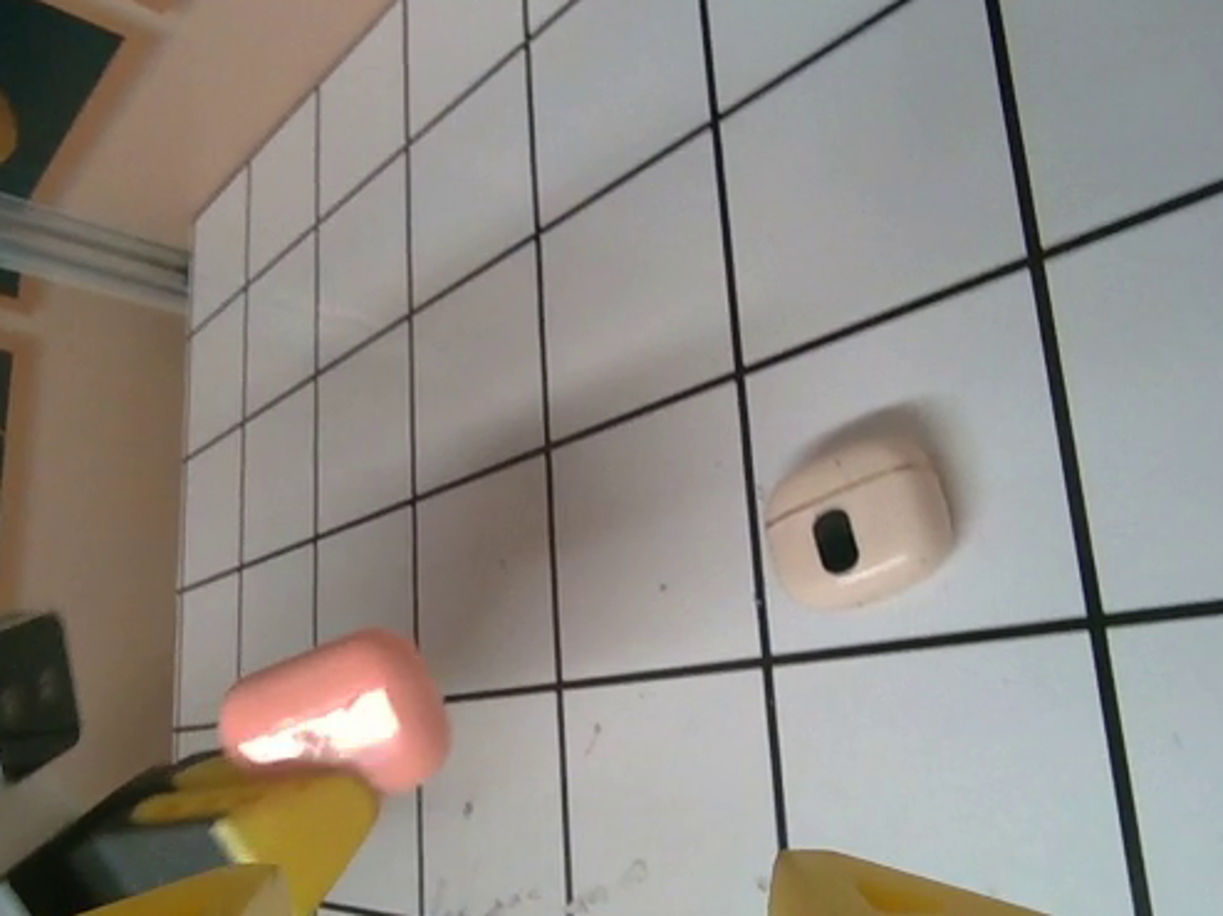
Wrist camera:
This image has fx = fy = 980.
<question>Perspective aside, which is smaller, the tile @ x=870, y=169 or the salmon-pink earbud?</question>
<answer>The salmon-pink earbud.</answer>
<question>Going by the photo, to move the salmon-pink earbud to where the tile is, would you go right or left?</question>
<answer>Right.</answer>
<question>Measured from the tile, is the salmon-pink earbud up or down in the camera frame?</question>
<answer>Down.</answer>
